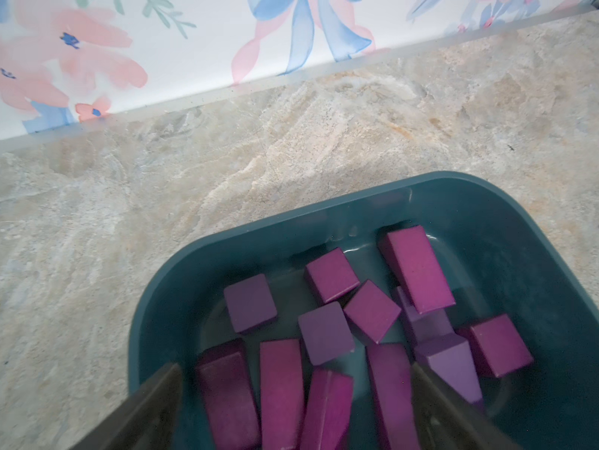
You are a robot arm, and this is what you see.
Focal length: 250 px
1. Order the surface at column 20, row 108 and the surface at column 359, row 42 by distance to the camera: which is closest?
The surface at column 20, row 108 is closer.
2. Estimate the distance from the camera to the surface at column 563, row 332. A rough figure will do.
That's 15 centimeters.
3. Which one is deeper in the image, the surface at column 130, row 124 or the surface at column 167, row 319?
The surface at column 130, row 124 sits farther back.
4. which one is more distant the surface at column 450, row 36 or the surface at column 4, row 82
That's the surface at column 450, row 36.
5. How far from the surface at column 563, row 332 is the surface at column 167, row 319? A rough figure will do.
Best guess: 23 centimeters.
